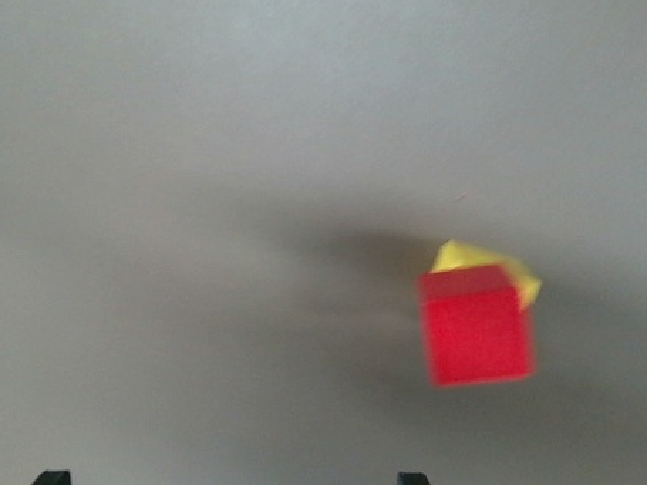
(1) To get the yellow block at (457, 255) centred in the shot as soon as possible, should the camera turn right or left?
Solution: right
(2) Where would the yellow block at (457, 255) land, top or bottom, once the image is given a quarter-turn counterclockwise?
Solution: top
